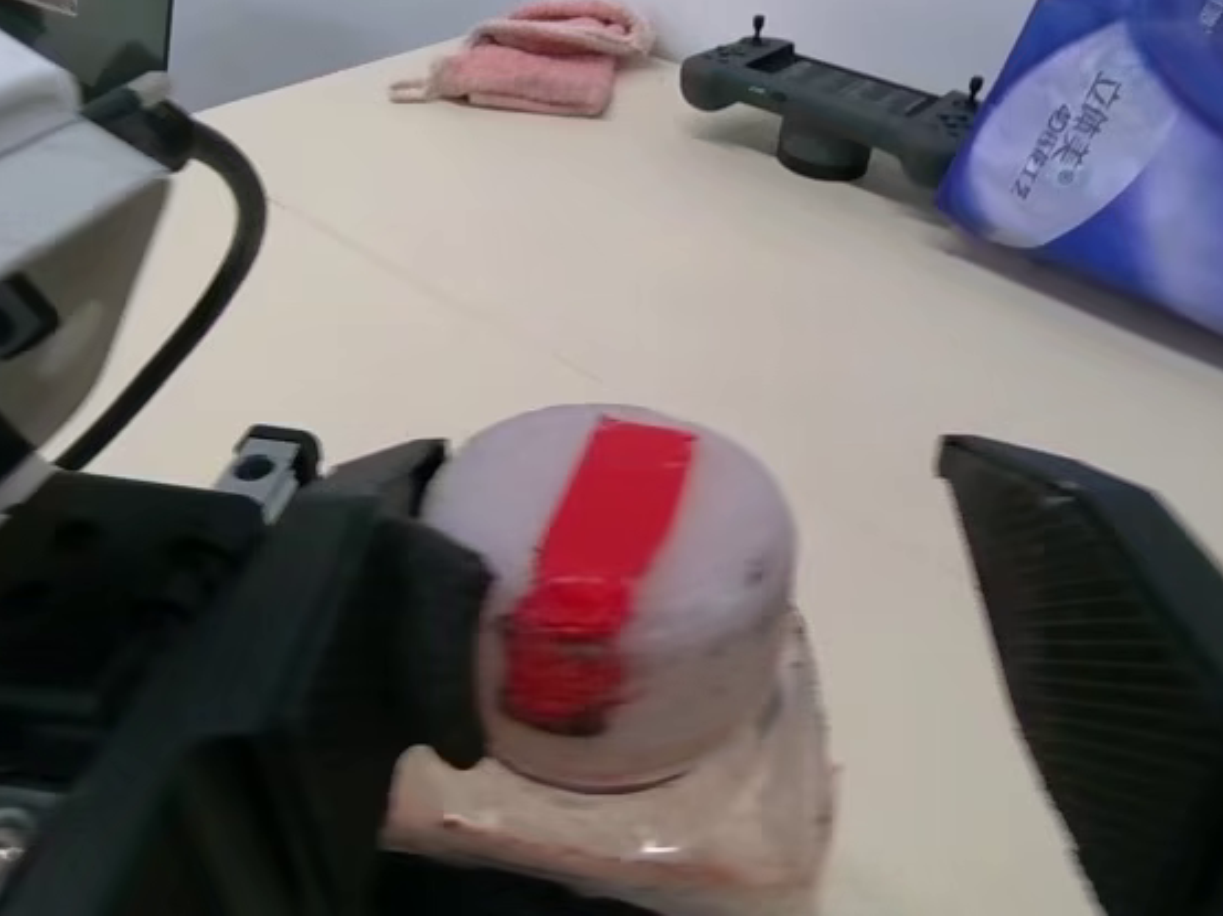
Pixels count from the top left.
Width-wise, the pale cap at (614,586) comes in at 33mm.
